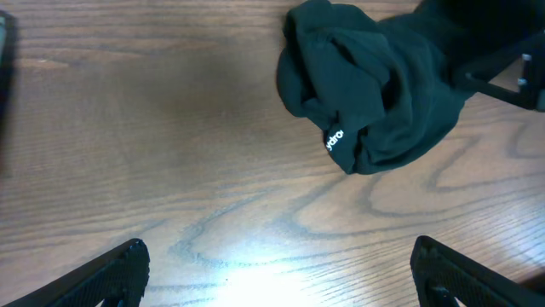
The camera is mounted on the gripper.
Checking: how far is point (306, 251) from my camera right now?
The camera sees point (306, 251) at a depth of 308 millimeters.
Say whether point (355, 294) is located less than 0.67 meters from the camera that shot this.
yes
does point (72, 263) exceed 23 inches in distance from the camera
no
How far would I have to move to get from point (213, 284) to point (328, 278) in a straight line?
The estimated distance from point (328, 278) to point (213, 284) is 126 millimeters.
